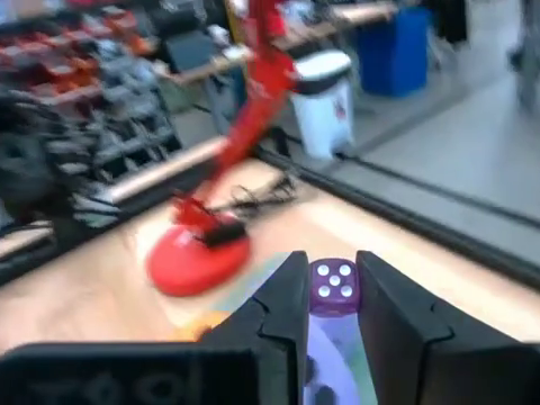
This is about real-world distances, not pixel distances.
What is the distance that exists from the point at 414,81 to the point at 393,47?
389 millimetres

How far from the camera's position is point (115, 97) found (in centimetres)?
198.3

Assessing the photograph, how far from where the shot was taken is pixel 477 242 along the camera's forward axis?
0.401 meters

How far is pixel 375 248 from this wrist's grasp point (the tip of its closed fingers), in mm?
366

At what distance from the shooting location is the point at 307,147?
2366mm

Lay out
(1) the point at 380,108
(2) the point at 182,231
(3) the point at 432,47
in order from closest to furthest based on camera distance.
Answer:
(2) the point at 182,231 < (1) the point at 380,108 < (3) the point at 432,47

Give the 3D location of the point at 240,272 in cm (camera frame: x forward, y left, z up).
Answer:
(47.9, 3.8, -9.2)

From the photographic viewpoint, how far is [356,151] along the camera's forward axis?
7.679 ft

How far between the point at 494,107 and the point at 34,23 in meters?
2.710

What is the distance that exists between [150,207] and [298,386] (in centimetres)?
64.3

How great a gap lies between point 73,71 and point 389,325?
2.173 m

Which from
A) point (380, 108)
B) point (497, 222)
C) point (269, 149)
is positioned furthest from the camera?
point (380, 108)

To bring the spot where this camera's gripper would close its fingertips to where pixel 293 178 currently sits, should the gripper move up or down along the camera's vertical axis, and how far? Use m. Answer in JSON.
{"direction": "up", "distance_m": 0.061}

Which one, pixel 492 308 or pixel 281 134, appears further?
pixel 281 134

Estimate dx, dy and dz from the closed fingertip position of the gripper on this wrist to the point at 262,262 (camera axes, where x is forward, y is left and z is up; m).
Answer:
(0.377, 0.027, -0.060)

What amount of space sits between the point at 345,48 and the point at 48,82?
2053 mm

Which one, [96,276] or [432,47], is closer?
[96,276]

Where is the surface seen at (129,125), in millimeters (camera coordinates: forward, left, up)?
(2092, 776, 429)

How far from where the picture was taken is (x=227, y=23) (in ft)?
7.529

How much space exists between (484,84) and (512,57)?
588 millimetres

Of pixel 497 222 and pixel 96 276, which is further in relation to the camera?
pixel 497 222

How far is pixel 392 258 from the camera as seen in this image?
1.418 feet

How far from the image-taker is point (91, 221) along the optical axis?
64.2 cm

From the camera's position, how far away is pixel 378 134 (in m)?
2.466

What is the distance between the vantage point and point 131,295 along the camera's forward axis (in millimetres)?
496

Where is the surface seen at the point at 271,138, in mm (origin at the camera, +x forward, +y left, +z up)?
(759, -5, 131)

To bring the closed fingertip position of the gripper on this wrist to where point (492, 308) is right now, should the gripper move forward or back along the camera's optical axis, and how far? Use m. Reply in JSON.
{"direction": "forward", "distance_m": 0.236}
